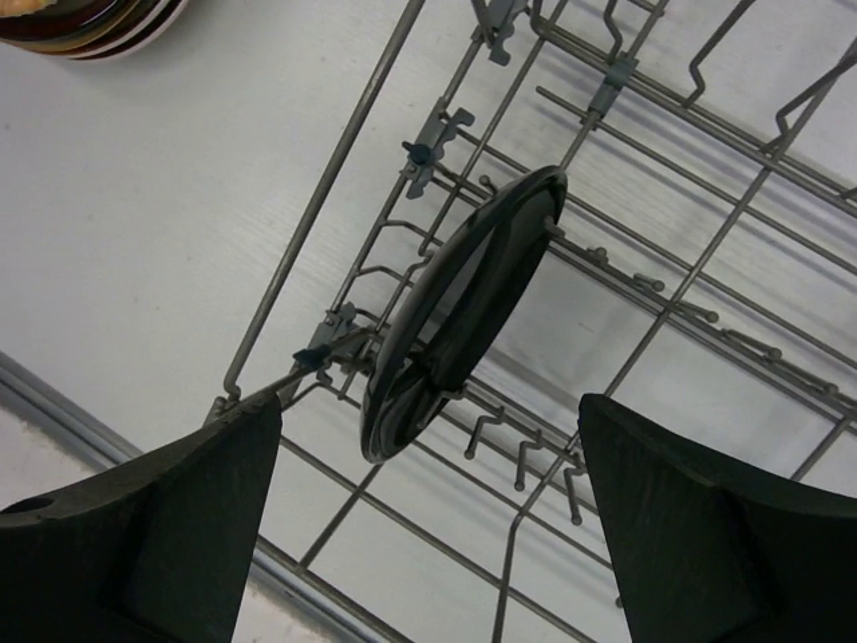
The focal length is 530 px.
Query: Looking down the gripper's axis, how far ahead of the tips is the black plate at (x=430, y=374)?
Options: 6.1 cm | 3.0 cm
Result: 6.1 cm
